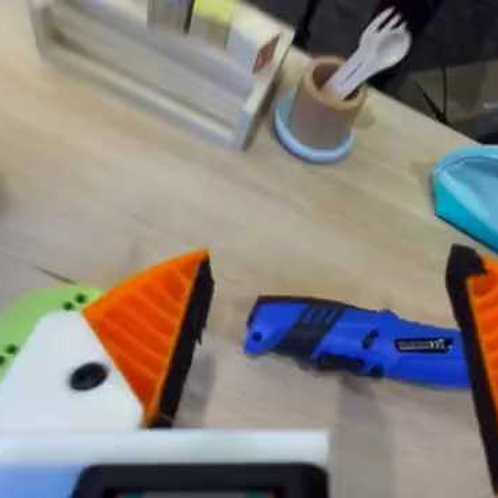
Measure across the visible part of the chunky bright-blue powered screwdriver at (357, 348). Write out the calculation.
Actual span ~ 4.7 cm
Opposite edges: (354, 374), (364, 309)
Apparent span = sqrt((364 - 354)**2 + (374 - 309)**2) = 66 px
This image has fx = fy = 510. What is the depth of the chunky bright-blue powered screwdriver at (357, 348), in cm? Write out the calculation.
Depth = focal length * actual span / apparent span = 510 * 4.7 / 66 = 36.3 cm
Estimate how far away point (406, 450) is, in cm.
38.4
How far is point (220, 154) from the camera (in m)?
0.441
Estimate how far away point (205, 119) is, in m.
0.437
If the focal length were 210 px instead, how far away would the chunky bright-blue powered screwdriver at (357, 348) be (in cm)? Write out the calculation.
Depth = focal length * actual span / apparent span = 210 * 4.7 / 66 = 15.0 cm
